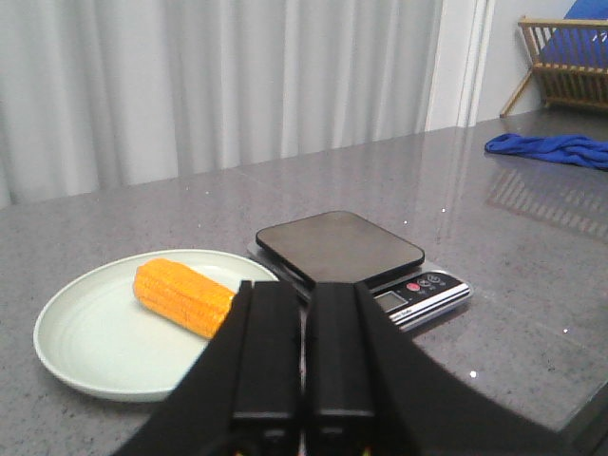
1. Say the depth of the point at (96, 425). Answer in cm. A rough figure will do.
Somewhere near 31 cm.
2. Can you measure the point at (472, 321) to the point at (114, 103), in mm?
Around 574 mm, point to point.
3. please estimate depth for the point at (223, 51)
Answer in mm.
The camera is 742 mm from the point at (223, 51).
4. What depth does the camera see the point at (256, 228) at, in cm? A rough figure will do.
Approximately 61 cm.
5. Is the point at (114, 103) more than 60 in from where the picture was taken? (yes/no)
no
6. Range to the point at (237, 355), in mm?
84 mm or so.
